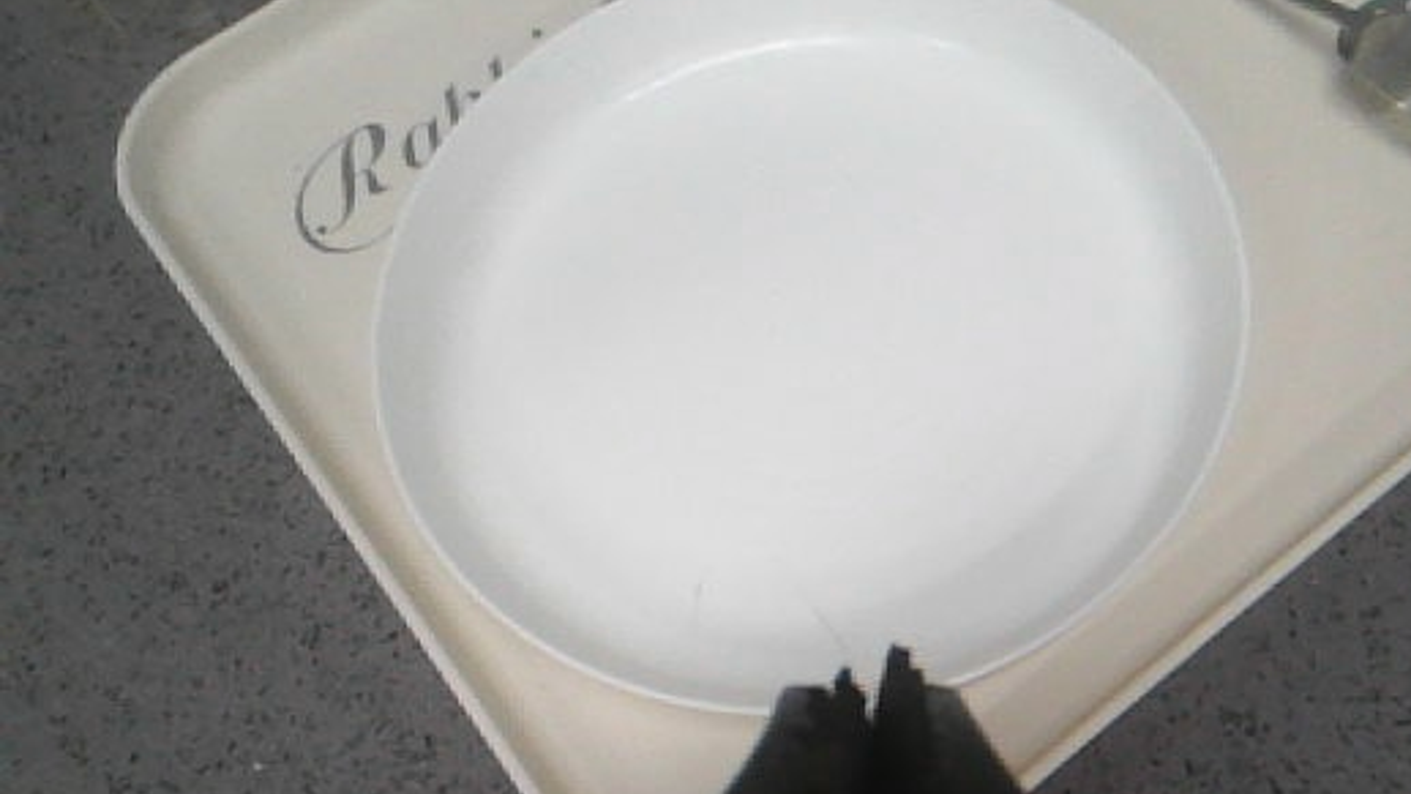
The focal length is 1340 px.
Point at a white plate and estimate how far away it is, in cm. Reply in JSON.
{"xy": [814, 301], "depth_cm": 30.3}
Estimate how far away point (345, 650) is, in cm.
28.1
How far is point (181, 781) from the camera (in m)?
0.272
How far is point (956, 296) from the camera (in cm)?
30.1
